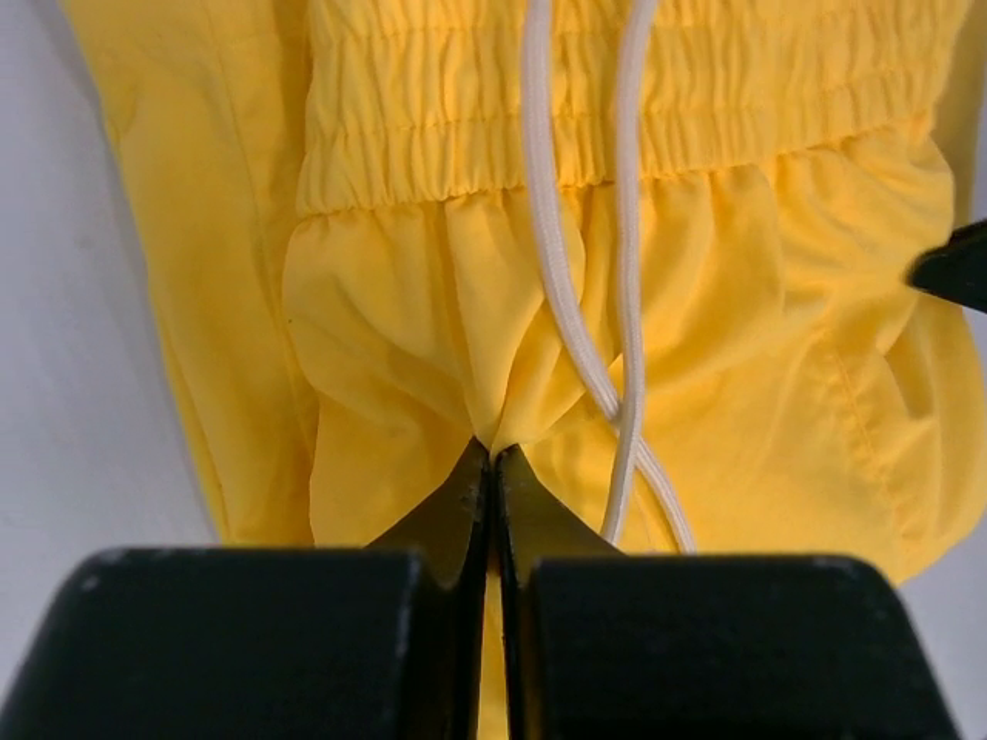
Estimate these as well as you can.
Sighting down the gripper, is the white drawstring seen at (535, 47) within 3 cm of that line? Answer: no
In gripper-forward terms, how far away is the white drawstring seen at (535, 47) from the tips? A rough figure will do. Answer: around 2 in
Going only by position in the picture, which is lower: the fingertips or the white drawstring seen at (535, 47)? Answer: the fingertips
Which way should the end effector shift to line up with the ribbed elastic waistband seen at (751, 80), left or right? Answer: right
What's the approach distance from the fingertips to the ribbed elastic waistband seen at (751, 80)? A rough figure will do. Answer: around 3 in
